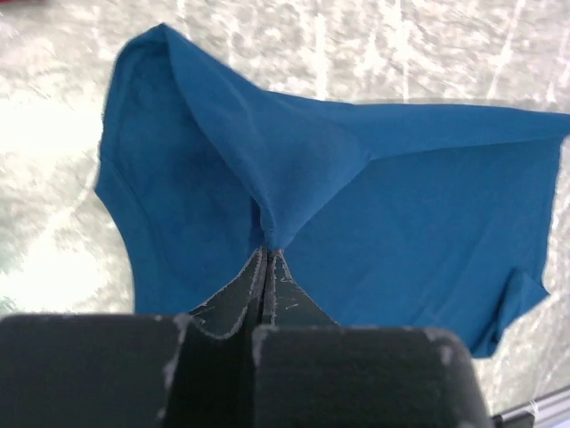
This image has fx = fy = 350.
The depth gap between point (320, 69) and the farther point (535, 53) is 12.9 cm.
